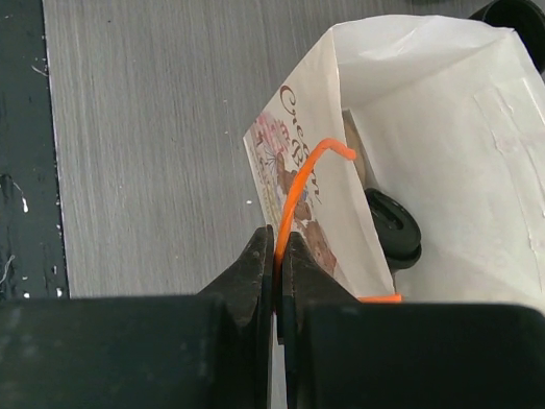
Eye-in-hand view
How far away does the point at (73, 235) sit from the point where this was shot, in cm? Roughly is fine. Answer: 42 centimetres
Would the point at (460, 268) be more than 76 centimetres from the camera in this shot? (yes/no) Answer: No
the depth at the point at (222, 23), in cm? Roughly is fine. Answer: 45 centimetres
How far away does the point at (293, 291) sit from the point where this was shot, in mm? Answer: 88 millimetres
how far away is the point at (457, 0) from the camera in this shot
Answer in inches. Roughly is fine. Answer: 20 inches
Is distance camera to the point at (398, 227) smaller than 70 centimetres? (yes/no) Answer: Yes
